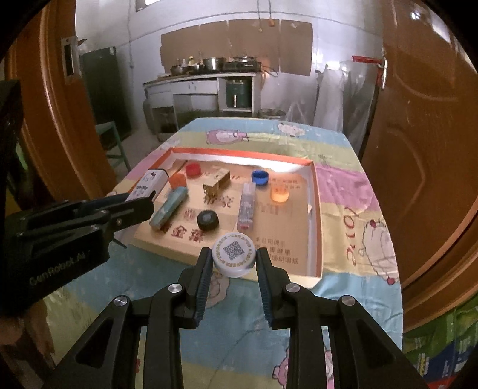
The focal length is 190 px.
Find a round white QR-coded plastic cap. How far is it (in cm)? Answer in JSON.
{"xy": [234, 250], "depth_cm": 11.8}
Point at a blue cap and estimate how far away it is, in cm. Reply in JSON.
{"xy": [259, 176], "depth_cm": 31.7}
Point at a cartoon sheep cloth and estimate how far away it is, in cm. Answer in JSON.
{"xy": [377, 249], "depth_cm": 21.1}
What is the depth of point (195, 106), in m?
1.837
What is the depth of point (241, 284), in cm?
19.5
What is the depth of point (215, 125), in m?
0.552
